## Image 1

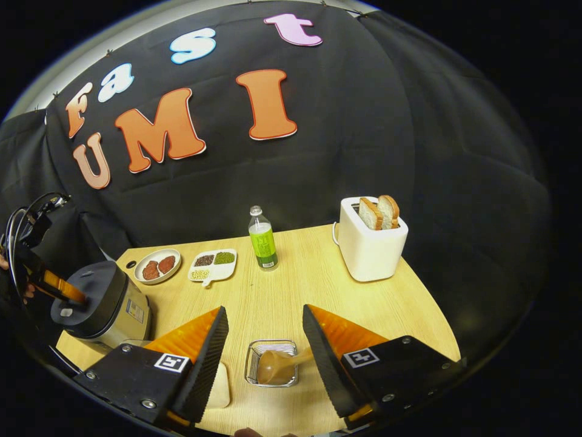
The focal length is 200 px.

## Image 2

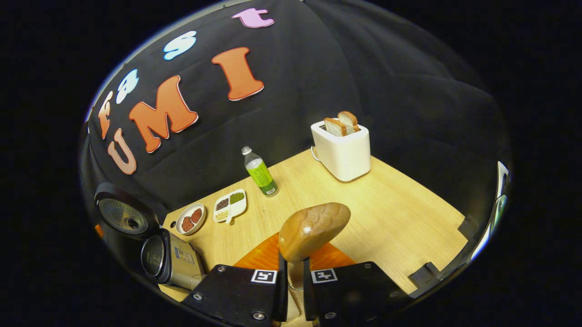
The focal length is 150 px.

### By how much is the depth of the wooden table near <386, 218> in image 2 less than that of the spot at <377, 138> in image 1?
309 mm

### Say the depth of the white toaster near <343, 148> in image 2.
About 334 mm

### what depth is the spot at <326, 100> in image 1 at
About 507 mm

